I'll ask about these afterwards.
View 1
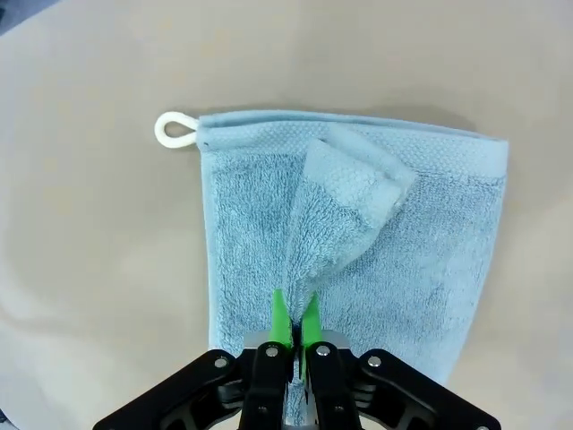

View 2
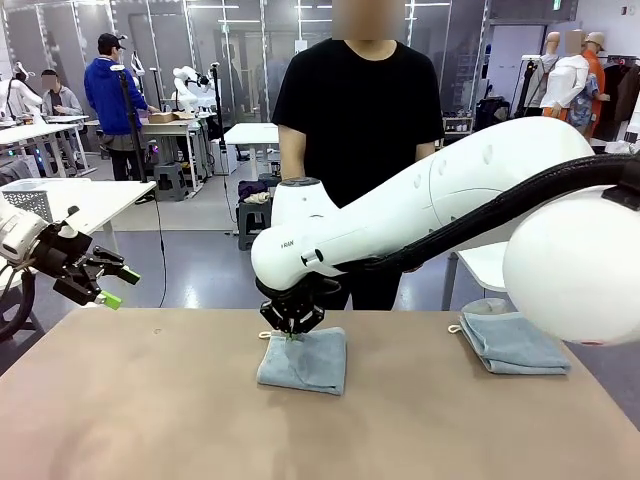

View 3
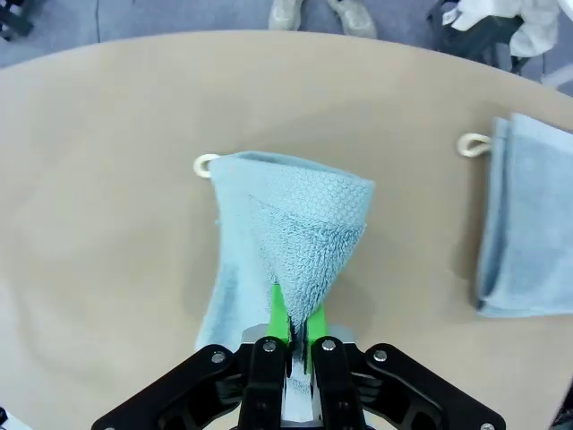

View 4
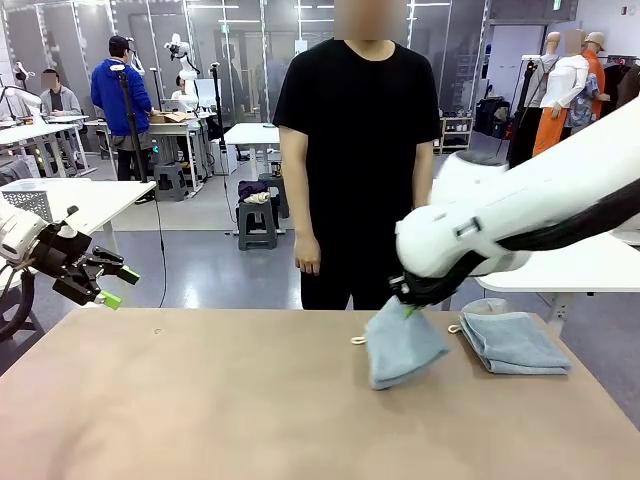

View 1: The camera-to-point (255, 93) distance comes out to 17.0 centimeters.
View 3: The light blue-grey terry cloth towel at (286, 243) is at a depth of 13.4 centimeters.
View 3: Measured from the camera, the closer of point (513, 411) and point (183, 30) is point (513, 411).
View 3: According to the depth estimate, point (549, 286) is 23.2 centimeters from the camera.
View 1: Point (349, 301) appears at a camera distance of 16.7 centimeters.
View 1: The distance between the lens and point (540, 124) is 15.6 centimeters.
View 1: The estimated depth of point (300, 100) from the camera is 16.9 centimeters.
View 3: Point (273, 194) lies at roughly 13.5 centimeters from the camera.
